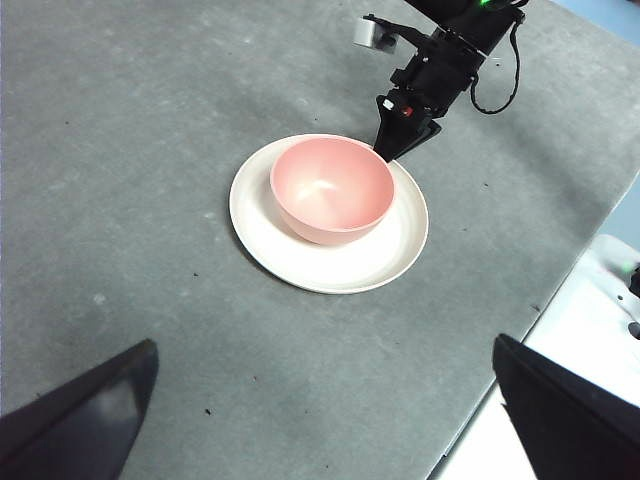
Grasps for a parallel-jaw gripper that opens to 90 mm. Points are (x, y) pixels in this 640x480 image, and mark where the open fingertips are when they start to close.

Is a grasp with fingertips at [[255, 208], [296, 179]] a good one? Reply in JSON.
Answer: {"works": false, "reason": "slips"}

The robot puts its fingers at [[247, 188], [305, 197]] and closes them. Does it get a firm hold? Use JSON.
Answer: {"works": true}

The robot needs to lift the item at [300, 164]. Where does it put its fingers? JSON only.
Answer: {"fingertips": [[342, 227], [374, 256]]}

